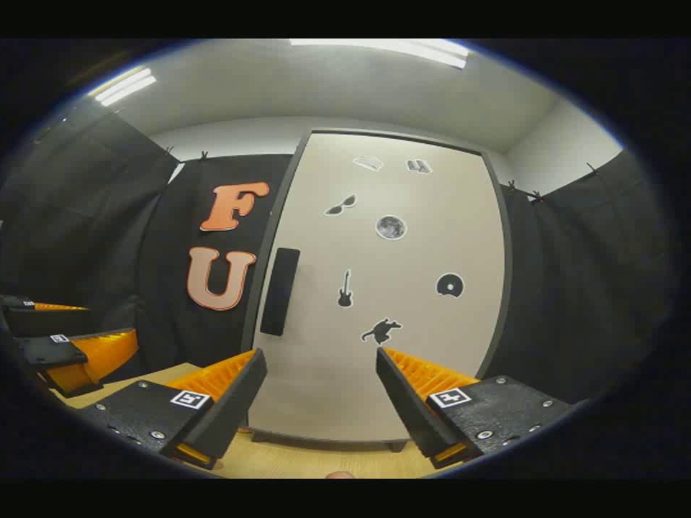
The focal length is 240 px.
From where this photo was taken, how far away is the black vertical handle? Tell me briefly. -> Estimated at 11.5 inches.
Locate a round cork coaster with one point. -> I can't tell, because I don't see any round cork coaster.
